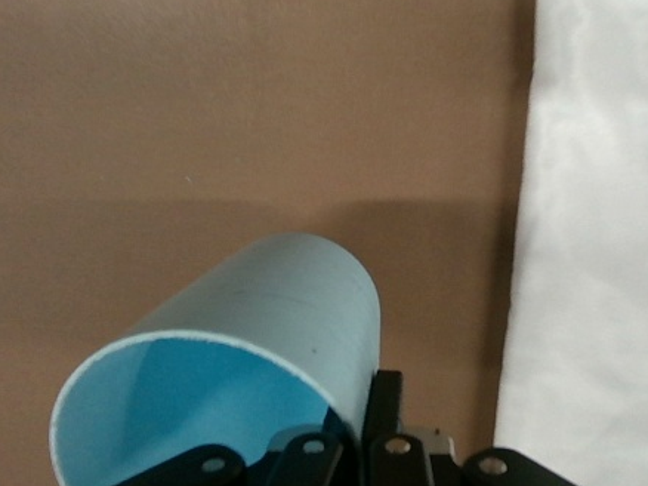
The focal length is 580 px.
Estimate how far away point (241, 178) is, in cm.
23.7
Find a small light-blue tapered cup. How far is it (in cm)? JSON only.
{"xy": [268, 343], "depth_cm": 12.0}
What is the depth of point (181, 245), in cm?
24.8
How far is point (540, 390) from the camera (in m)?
0.25
